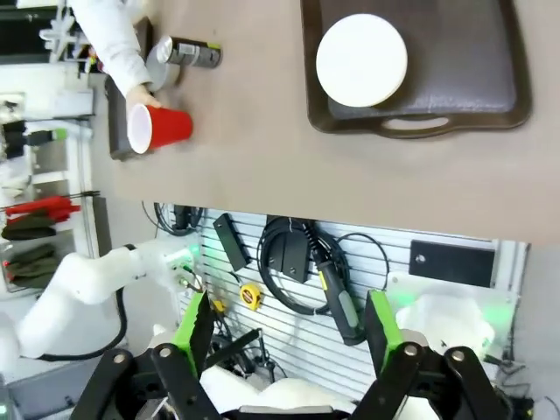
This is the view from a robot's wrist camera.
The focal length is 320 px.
Please tell me the depth of the surface at (367, 357) as seen from the camera. 24.6 inches
farther from camera: the surface at (163, 252) or the surface at (366, 16)? the surface at (163, 252)
Which is nearer to us in this shot, the surface at (515, 89) or the surface at (77, 126)? the surface at (515, 89)
